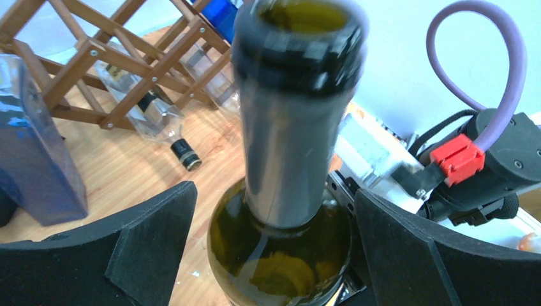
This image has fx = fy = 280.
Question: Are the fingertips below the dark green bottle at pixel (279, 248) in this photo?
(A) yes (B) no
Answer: (B)

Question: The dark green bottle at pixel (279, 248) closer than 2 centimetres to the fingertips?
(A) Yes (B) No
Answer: (B)

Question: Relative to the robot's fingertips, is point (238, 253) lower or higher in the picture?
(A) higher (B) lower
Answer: (B)

